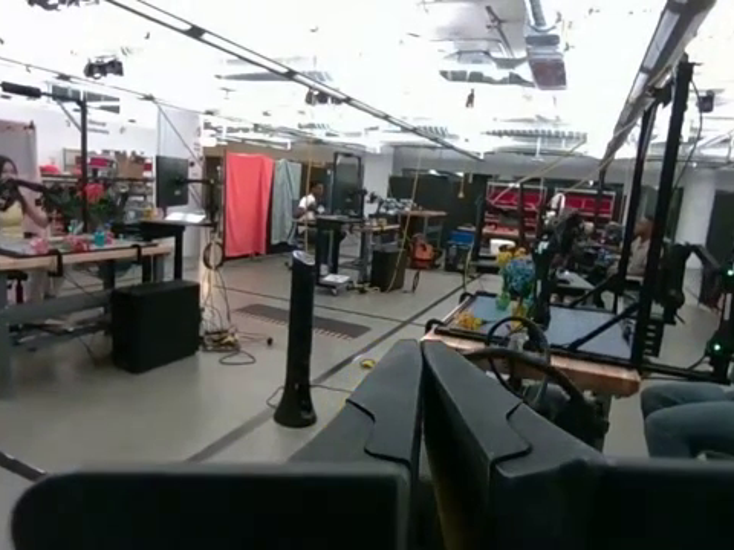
Operator: I'm checking: the spot at pixel x=733, y=150 further than 2.7 m from the camera? Yes or no?
Robot: Yes.
Operator: Depth check: is the spot at pixel x=569, y=300 in front of the spot at pixel x=714, y=388 from the camera's point of view? Yes or no?
Robot: No.
Operator: Give the depth of the spot at pixel x=279, y=142 relative to the camera. I need it in metres.
Robot: About 5.97 m.
